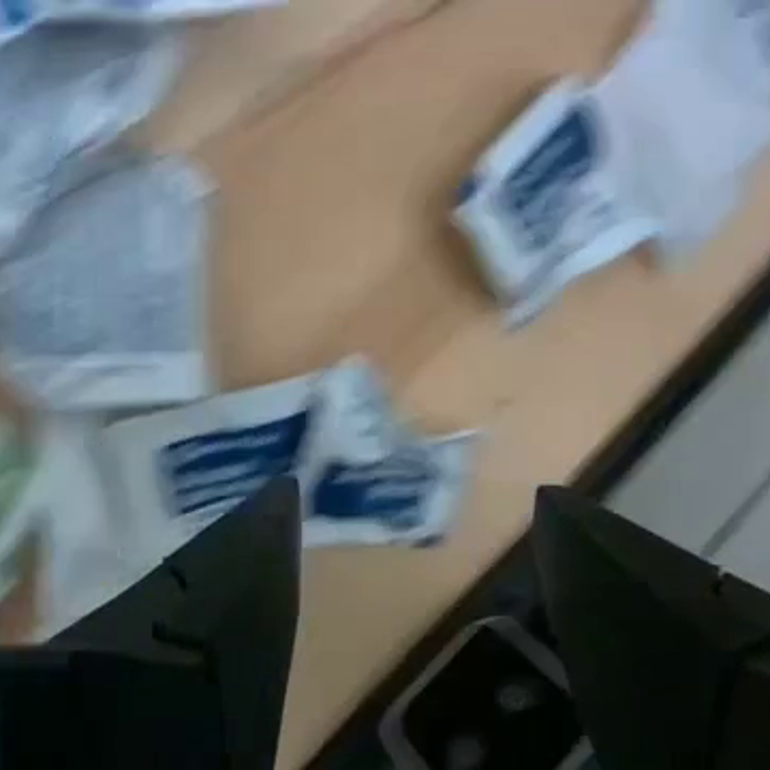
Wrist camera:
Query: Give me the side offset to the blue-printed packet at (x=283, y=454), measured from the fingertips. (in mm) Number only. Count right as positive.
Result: -27
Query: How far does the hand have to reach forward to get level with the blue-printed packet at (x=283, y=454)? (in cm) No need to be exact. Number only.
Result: 4
